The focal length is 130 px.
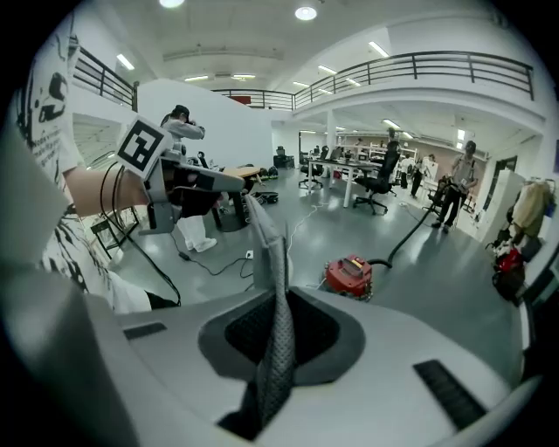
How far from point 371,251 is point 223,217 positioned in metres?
2.225

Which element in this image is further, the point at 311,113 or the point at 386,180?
the point at 311,113

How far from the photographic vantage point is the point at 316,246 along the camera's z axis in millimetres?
1455

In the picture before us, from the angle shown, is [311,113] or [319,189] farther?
[311,113]

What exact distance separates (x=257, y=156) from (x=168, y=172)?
4375 millimetres

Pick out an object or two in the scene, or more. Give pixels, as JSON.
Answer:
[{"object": "quilted fabric", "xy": [280, 336]}]

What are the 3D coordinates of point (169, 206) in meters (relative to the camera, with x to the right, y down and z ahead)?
(-0.158, -0.021, 0.145)

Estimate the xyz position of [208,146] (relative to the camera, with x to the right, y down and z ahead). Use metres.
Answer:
(-1.823, -1.800, 2.612)

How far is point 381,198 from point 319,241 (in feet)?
7.929

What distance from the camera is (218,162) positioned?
2.959m

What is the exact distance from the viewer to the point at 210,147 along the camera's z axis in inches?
104.98

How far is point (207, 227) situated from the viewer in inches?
74.67

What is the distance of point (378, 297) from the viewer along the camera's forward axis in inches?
33.61

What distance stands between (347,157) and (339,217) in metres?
1.300

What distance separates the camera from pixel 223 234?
172.5 centimetres

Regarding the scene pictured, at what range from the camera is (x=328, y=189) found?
11.031ft

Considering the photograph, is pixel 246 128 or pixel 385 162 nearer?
pixel 385 162

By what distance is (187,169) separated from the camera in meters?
0.149
